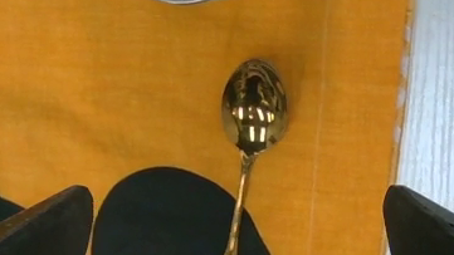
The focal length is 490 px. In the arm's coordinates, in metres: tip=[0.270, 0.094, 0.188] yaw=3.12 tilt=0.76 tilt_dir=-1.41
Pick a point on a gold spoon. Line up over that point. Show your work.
Gold spoon: at (253, 102)
Going straight down, the gripper lands at: (283, 125)
Error right in the picture ≈ -0.017 m
Error up in the picture ≈ 0.016 m
Picture right, in the arm's axes = (cos(yaw), sin(yaw)) = (cos(3.12), sin(3.12)) = (-1.000, 0.022)
Picture up, in the arm's axes = (-sin(yaw), cos(yaw)) = (-0.022, -1.000)
Move = error right · picture right + error up · picture up = -0.017 · (-1.000, 0.022) + 0.016 · (-0.022, -1.000) = (0.017, -0.016) m
Target = tip + move = (0.270, 0.094) + (0.017, -0.016) = (0.287, 0.078) m
Length of the move = √(0.017² + (-0.016)²) = 0.023 m
Lined up to begin with (within 0.02 m)? 0.023 ≥ 0.02, so no
